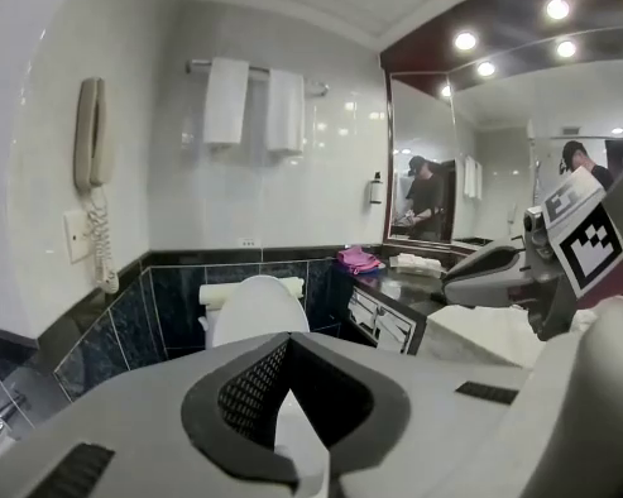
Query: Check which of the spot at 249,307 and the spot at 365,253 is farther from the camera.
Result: The spot at 365,253.
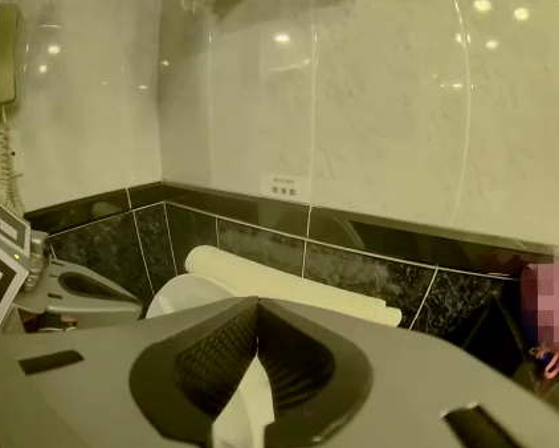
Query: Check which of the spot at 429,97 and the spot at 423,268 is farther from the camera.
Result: The spot at 423,268.
